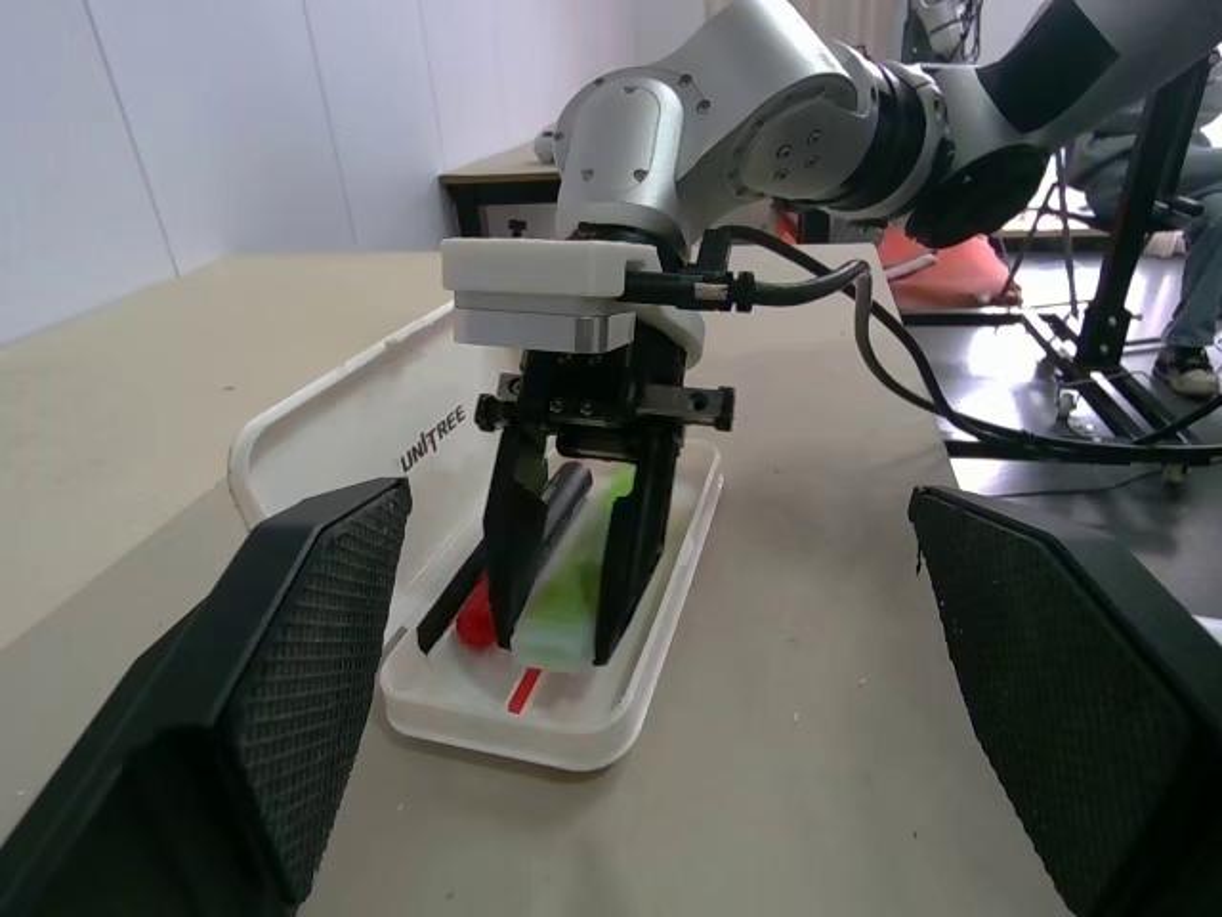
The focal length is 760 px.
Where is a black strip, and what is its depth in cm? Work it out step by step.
Pixel: (1062, 56)
Edges: (1020, 39), (1077, 99)
Size in pixels = sqrt((1077 - 1020)^2 + (99 - 39)^2) = 83 px
True size ≈ 3.4 cm
Distance from the camera = focal length * true size / size in pixels = 760 * 3.4 / 83 = 31.1 cm
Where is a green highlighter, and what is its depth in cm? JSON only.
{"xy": [554, 635], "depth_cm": 22.7}
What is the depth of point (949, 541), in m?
0.09
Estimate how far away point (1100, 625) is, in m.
0.07
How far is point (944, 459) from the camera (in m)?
0.35
